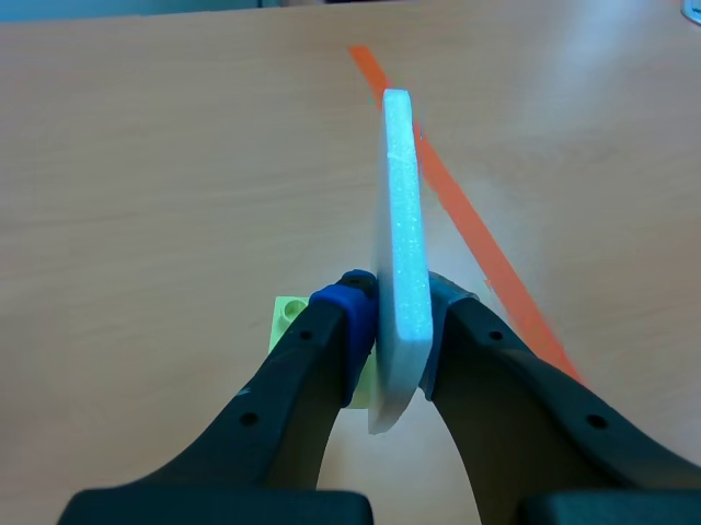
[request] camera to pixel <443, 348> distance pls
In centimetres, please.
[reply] Roughly 10.4 centimetres from the viewpoint.
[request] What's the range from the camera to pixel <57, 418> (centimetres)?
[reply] About 20.2 centimetres from the camera.
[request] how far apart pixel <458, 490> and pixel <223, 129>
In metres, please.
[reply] Straight line: 0.293 metres.
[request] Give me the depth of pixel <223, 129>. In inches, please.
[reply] 13.2 inches.
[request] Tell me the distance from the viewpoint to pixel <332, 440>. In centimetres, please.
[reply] Around 20.5 centimetres.
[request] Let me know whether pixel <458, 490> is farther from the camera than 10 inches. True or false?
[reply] False.
